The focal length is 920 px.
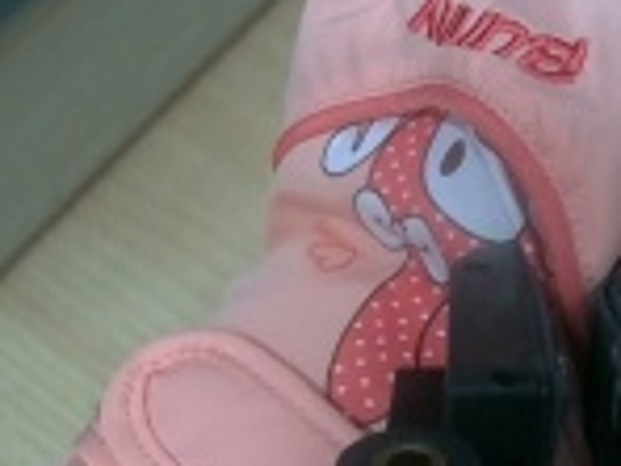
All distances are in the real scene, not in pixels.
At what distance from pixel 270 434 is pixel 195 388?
0.033ft

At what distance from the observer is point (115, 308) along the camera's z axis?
28.7 cm

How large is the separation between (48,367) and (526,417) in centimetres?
22.8

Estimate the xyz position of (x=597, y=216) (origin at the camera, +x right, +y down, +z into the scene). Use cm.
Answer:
(3.2, -0.2, 9.9)

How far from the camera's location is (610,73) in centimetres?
9.9

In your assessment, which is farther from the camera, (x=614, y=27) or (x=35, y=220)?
(x=35, y=220)

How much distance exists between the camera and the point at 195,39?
31.5 cm

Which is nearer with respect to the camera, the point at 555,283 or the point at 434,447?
the point at 434,447

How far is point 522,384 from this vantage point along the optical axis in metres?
0.076

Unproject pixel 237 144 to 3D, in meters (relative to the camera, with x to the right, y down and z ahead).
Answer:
(-0.023, -0.029, 0.311)

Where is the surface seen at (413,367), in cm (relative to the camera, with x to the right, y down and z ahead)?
(1.1, 1.4, 9.5)

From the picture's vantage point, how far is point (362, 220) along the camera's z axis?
0.127 m

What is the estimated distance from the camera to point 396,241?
0.121 metres

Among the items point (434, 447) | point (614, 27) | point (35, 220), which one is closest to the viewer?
point (434, 447)

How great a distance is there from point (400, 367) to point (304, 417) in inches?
0.46

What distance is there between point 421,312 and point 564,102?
3.0cm

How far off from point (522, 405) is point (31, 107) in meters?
0.225

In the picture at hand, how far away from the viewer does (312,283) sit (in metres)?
0.120

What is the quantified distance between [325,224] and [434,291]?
0.081 ft

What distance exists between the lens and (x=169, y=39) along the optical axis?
305mm

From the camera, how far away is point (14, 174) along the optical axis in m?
0.282

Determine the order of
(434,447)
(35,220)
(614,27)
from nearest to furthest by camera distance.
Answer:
1. (434,447)
2. (614,27)
3. (35,220)
